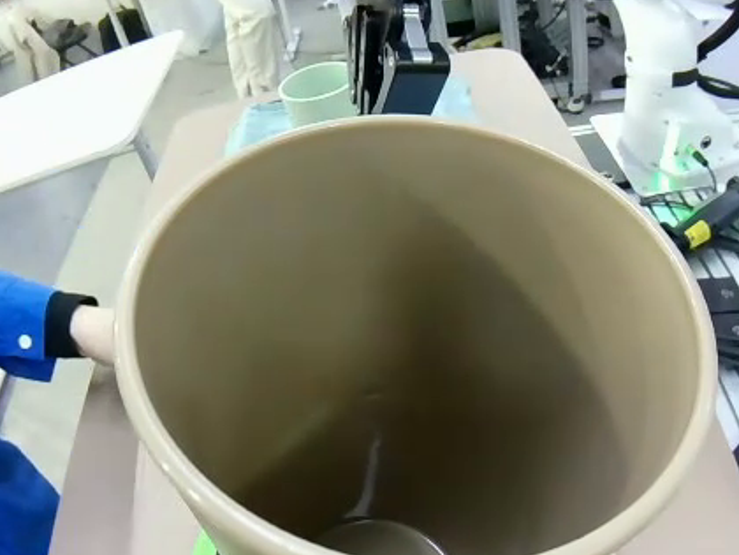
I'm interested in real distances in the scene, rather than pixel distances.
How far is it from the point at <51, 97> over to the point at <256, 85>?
About 1507 mm.
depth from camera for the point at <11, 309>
About 538 mm.
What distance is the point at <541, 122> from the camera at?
About 836 mm.
